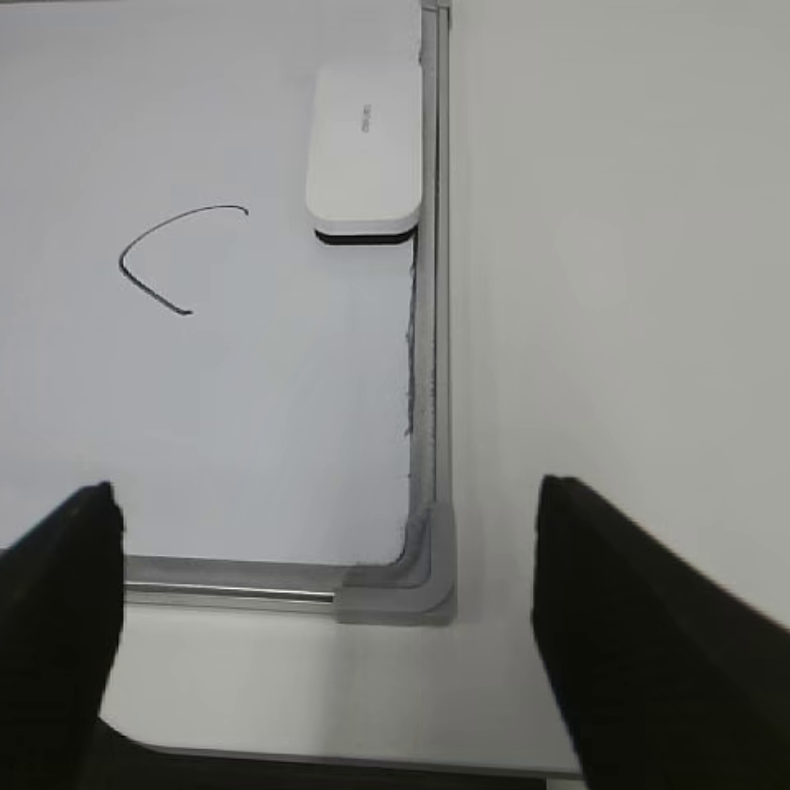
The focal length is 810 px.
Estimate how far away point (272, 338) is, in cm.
40.2
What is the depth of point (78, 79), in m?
0.538
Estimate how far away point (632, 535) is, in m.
0.101
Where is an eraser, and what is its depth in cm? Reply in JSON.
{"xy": [366, 152], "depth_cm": 45.9}
